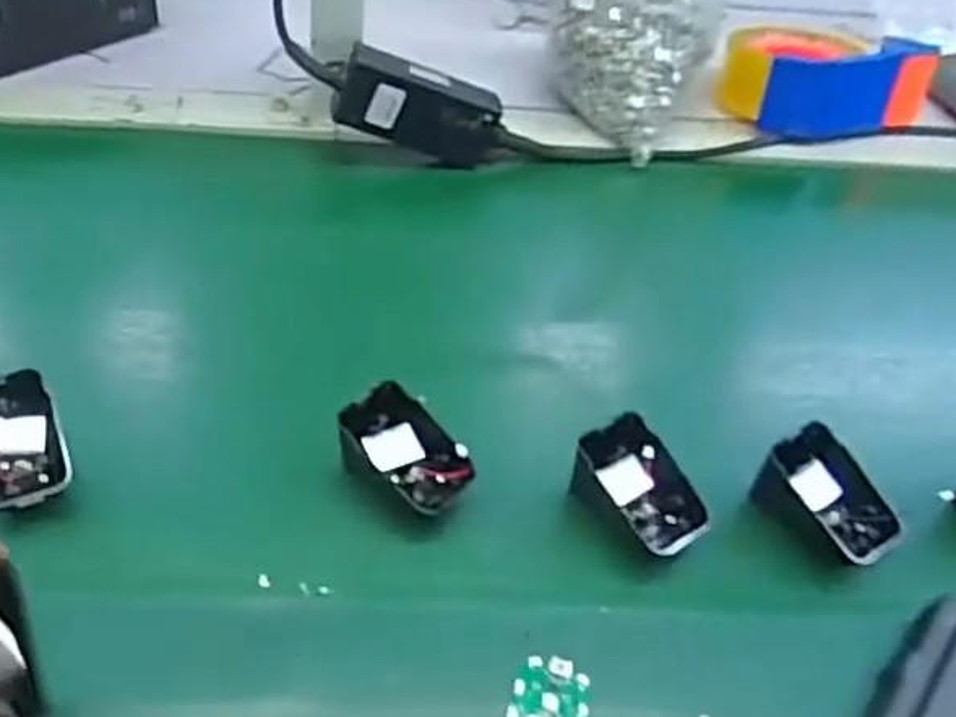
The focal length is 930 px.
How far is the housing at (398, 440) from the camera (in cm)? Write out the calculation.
Endpoints: (351, 402), (452, 504)
Actual span ≈ 7.2 cm
Apparent span = sqrt((452 - 351)^2 + (504 - 402)^2) = 144 px
Distance = focal length * actual span / apparent span = 930 * 7.2 / 144 = 46.5 cm
